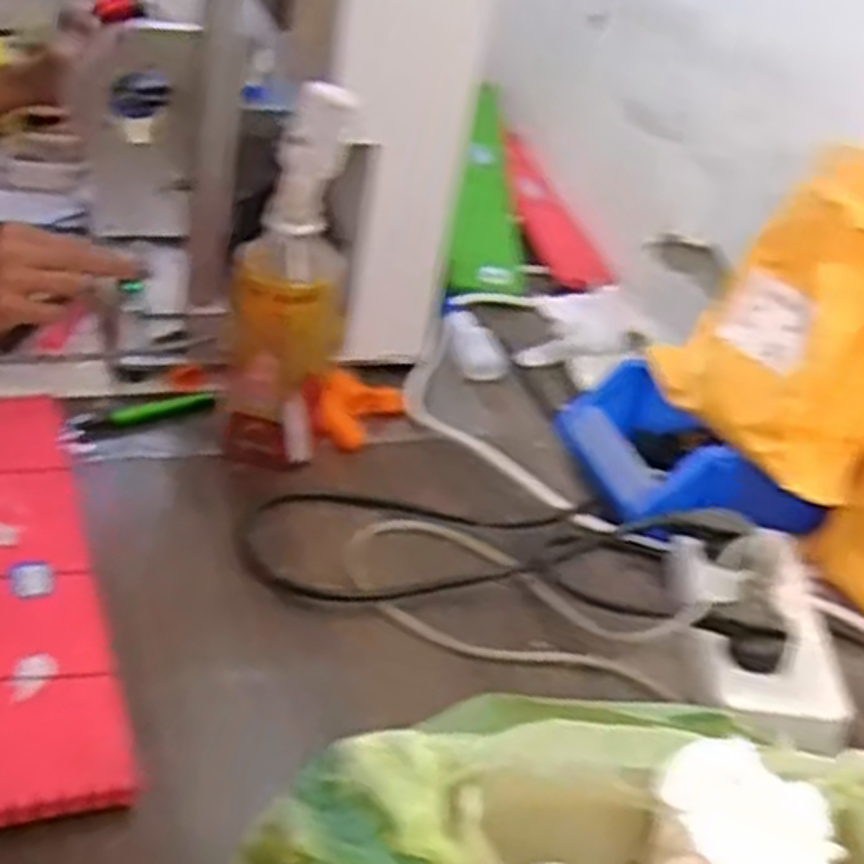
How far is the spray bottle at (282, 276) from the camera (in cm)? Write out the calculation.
Edges: (302, 84), (275, 467)
Physical size ~ 24.8 cm
Size in the image = sqrt((302 - 275)**2 + (467 - 84)**2) = 384 px
Focal length ~ 1160 px
Distance from the camera = focal length * physical size / size in the image = 1160 * 24.8 / 384 = 74.9 cm
